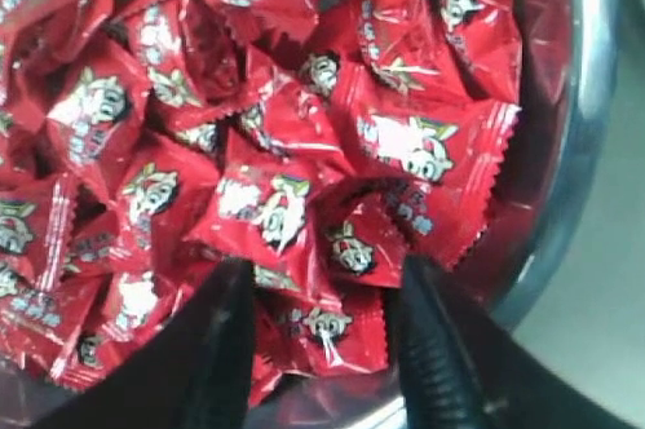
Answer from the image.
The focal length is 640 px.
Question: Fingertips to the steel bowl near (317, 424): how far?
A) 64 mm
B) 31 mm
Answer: A

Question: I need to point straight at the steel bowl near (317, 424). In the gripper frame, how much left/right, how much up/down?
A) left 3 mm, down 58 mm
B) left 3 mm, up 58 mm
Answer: A

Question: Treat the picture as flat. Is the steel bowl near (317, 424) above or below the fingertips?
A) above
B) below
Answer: B

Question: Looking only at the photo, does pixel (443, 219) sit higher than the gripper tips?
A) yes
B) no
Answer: A

